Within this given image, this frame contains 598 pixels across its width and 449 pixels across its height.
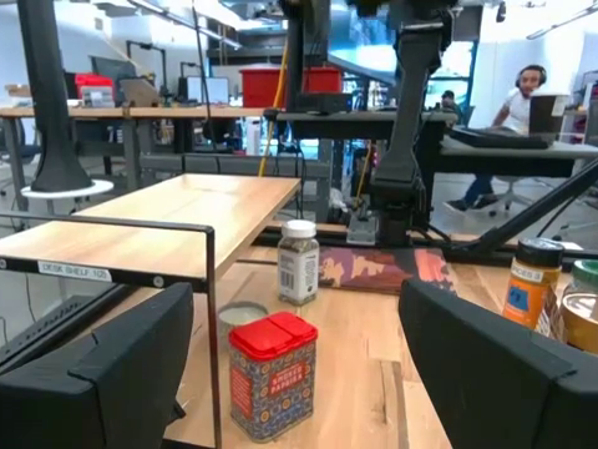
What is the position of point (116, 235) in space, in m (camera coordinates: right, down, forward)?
(-0.158, 0.009, 0.337)

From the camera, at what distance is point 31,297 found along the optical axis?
6.776ft

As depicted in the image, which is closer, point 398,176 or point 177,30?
point 398,176

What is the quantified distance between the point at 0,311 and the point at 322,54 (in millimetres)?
2028

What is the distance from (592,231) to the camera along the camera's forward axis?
3.637 meters

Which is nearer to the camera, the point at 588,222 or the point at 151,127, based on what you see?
the point at 151,127

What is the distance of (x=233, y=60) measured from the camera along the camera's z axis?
15.576 feet

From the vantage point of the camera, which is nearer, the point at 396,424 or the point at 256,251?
the point at 396,424

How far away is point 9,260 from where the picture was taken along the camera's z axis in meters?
0.265

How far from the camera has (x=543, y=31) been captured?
4388mm

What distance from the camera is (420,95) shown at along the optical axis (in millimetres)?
707

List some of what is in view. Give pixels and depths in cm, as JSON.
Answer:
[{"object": "table", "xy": [546, 151], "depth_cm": 98.9}, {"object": "red tin", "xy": [272, 373], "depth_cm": 29.9}]

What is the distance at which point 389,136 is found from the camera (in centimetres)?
107.5

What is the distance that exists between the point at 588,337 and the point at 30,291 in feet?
8.310

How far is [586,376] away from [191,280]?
0.222 meters

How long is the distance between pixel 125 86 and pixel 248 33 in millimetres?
2329

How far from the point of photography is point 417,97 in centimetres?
70.8

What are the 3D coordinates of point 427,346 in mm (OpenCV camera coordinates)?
(29, 28, 95)
